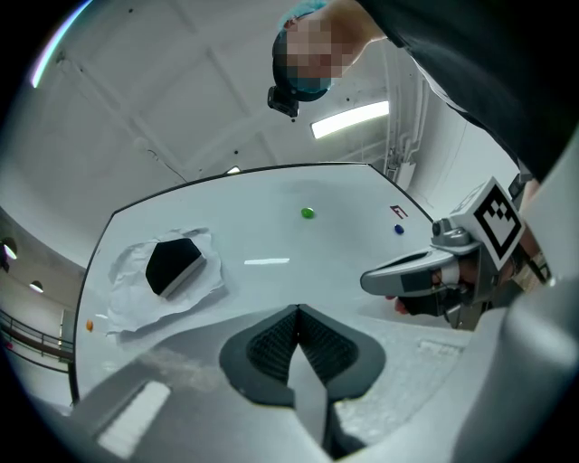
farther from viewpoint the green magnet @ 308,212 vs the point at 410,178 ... The point at 410,178
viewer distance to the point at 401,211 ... 37.4 cm
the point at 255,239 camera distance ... 28.0 cm
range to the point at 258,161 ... 220.4 cm
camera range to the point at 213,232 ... 28.4 cm
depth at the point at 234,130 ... 172.2 cm
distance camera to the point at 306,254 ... 26.4 cm
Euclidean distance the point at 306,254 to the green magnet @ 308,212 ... 10.9 cm
